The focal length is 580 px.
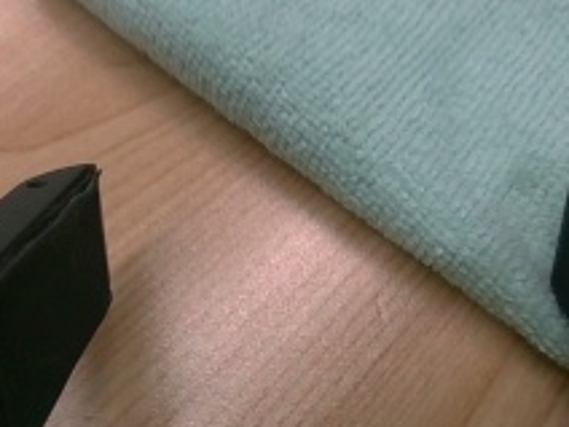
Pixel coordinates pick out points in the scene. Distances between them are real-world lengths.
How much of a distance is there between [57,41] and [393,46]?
78 mm

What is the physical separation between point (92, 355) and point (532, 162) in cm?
8.8

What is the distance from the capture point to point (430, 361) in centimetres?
10.4

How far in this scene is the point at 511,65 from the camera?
117 millimetres

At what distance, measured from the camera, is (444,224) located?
0.100 meters

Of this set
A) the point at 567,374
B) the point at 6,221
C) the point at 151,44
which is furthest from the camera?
the point at 151,44

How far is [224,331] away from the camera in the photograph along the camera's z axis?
0.352 feet

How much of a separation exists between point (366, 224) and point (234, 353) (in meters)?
0.034

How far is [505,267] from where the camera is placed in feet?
0.322

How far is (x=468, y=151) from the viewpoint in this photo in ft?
0.350

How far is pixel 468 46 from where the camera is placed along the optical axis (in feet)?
0.388

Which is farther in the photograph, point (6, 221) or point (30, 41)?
point (30, 41)

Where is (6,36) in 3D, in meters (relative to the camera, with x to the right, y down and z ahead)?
(-0.065, -0.042, 0.137)

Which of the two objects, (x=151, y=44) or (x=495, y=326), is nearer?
(x=495, y=326)

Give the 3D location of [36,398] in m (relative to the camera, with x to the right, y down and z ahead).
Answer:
(-0.032, 0.024, 0.075)

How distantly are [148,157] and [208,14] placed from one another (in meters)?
0.031

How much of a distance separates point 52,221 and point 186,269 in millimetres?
36

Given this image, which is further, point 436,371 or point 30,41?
point 30,41

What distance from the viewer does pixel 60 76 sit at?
0.132 meters

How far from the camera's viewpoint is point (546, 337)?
9.7cm

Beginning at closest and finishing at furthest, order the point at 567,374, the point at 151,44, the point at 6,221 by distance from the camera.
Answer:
the point at 6,221 < the point at 567,374 < the point at 151,44

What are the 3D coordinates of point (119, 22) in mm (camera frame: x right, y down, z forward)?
(-35, -41, 125)
